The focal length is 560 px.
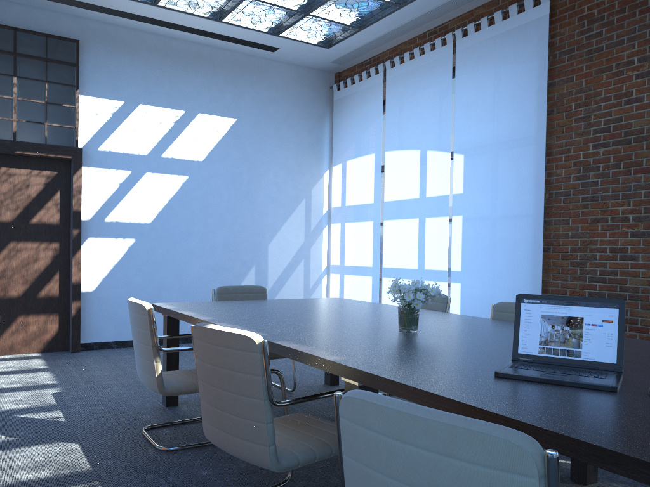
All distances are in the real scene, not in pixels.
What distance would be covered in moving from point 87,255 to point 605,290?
5.67 m

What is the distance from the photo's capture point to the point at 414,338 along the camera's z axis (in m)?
2.89

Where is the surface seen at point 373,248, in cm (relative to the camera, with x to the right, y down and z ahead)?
(66, -23, 765)

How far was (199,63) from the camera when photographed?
24.6 ft

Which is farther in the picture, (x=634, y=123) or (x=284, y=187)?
(x=284, y=187)

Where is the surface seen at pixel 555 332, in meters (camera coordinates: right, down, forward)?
(0.89, 0.26, 2.16)

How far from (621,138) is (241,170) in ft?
15.7

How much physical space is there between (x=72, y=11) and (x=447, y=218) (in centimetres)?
496

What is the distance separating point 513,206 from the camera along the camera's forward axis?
567 centimetres

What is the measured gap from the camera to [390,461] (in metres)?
1.22

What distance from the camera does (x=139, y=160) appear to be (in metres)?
7.11

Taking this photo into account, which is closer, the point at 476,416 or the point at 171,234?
the point at 476,416

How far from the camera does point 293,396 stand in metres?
4.84

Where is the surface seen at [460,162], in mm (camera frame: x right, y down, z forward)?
(1516, -1163, 6290)

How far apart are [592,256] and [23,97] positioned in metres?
6.23

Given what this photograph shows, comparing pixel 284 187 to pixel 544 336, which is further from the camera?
pixel 284 187

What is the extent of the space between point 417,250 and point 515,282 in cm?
150

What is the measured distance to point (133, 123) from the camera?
7.07m

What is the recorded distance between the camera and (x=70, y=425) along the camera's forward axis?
3.93 metres

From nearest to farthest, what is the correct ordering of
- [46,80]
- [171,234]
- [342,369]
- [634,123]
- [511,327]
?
1. [342,369]
2. [511,327]
3. [634,123]
4. [46,80]
5. [171,234]

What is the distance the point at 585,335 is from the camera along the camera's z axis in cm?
211

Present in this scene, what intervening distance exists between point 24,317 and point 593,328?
632 centimetres

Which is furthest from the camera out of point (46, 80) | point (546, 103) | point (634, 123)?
point (46, 80)
